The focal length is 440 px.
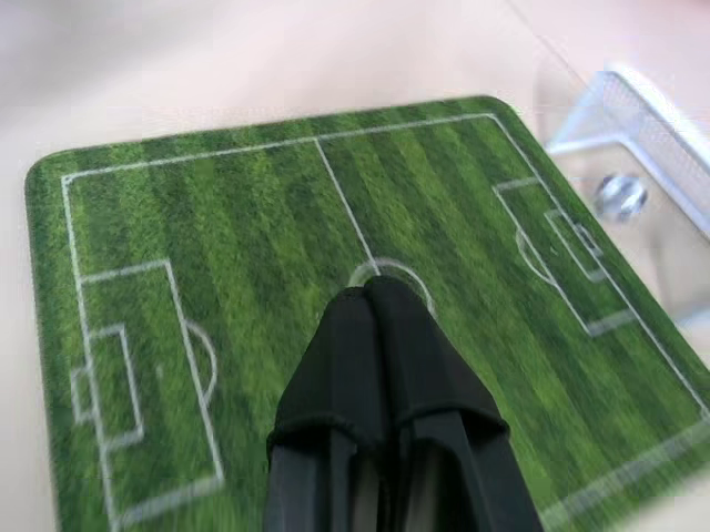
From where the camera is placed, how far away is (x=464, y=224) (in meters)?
0.195

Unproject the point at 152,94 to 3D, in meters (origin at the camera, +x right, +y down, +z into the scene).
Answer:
(-0.094, -0.082, 0.207)

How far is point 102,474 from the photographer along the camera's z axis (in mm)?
125

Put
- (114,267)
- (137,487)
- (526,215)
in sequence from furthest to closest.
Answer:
1. (526,215)
2. (114,267)
3. (137,487)

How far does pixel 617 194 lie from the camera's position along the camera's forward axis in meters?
0.222

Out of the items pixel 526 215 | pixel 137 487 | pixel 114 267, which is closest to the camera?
pixel 137 487

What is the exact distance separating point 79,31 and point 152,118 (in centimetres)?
7.4

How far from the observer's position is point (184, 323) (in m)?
0.152

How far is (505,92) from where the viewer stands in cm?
25.1

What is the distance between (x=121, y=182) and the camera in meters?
0.177

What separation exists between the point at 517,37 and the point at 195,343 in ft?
0.906

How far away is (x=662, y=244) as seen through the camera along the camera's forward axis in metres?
0.210

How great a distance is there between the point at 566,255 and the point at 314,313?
117mm

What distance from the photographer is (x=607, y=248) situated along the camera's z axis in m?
0.201

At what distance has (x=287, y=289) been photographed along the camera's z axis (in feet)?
0.540

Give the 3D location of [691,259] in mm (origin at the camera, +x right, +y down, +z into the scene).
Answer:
(165, -3, 208)

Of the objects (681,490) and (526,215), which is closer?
(681,490)

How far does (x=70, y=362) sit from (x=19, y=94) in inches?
5.29

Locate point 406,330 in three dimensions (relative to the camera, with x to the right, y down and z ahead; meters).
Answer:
(0.010, 0.011, 0.073)

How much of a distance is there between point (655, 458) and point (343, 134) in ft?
0.599

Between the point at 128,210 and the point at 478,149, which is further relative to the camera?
the point at 478,149

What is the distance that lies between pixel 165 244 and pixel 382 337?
121mm

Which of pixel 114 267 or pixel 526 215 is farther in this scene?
pixel 526 215
